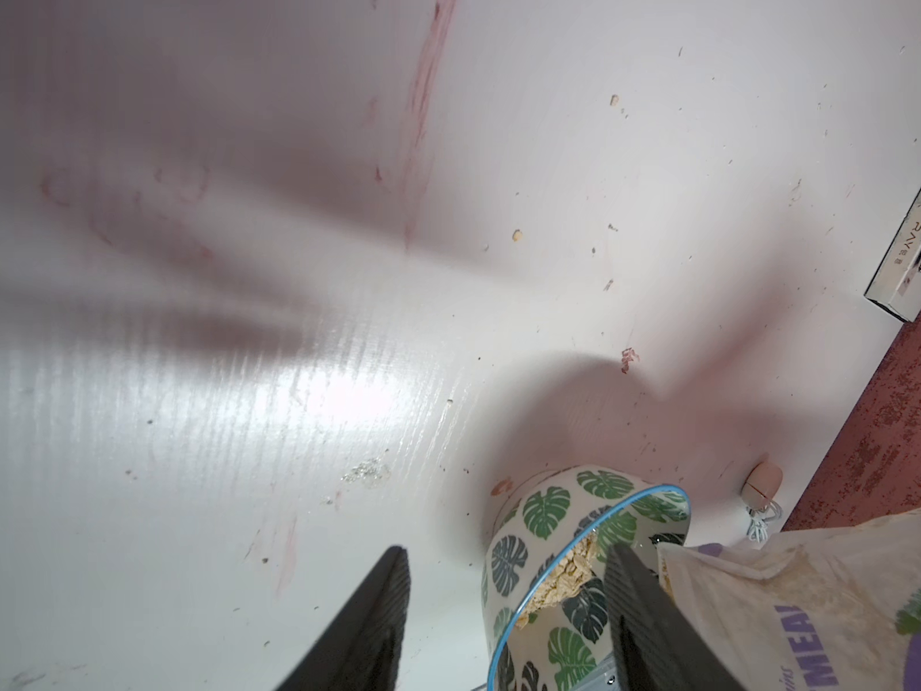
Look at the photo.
the bowl located at (x=578, y=500) distance along gripper axis: 5.3 centimeters
the bowl located at (x=578, y=500) offset left or right: 3.0 centimeters to the right
